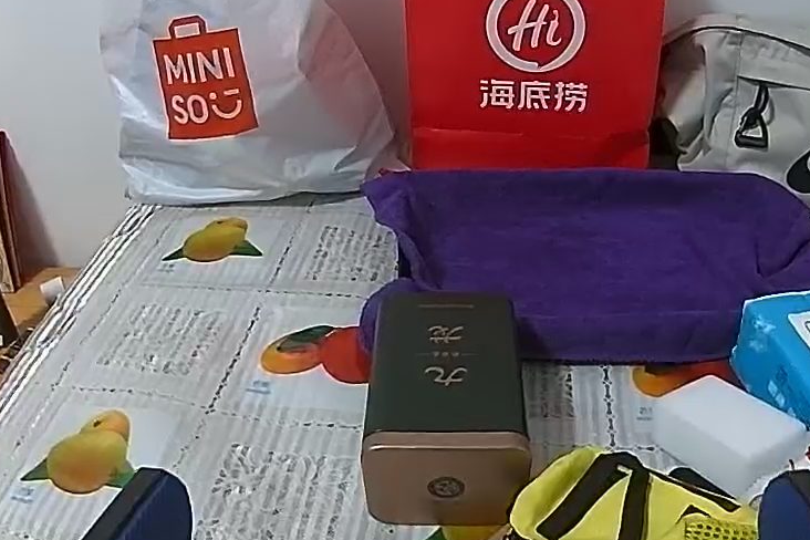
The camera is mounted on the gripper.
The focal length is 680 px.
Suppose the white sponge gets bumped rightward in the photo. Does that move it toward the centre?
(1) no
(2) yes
(1)
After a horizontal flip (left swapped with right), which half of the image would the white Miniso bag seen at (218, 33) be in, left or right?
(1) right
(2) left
(1)
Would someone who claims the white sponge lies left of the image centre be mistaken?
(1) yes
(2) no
(1)
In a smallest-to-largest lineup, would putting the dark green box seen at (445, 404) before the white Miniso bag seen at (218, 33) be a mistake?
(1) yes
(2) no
(2)
